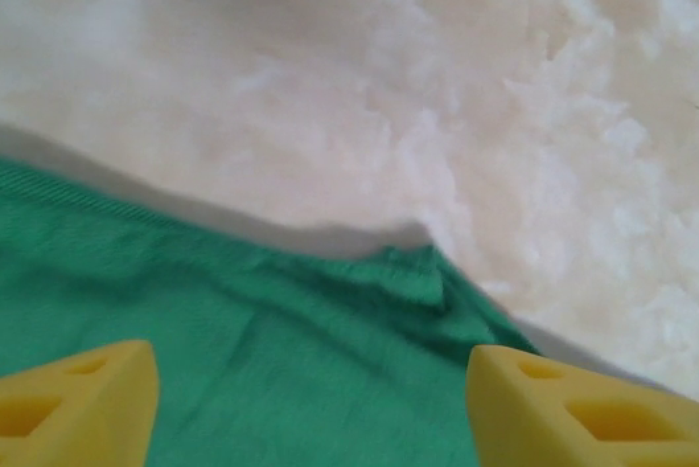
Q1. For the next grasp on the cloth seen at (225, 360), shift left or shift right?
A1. left

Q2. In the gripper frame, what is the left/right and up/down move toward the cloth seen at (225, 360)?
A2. 2.8 cm to the left / 5.3 cm down

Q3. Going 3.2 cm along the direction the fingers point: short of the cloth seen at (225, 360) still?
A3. yep

